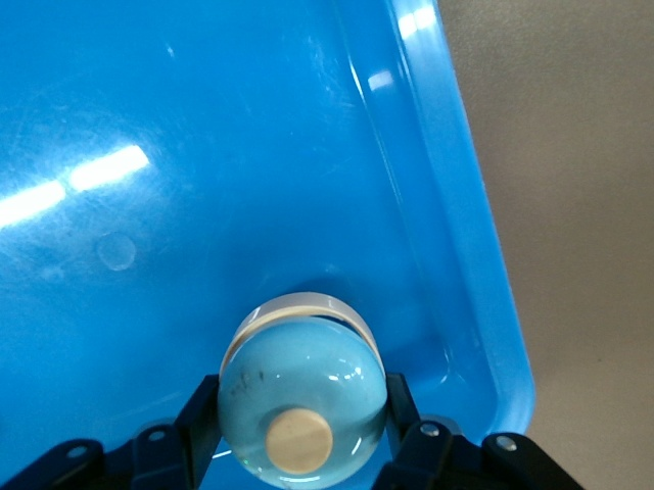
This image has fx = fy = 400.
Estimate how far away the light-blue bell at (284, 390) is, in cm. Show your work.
Physical size ~ 5.4 cm
Opposite edges: (219, 390), (387, 390)
Size in pixels = 387 - 219 = 168 px
Depth = focal length * physical size / size in pixels = 400 * 5.4 / 168 = 12.9 cm
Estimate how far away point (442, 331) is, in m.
0.166
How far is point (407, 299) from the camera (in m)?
0.166
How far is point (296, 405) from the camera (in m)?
0.118
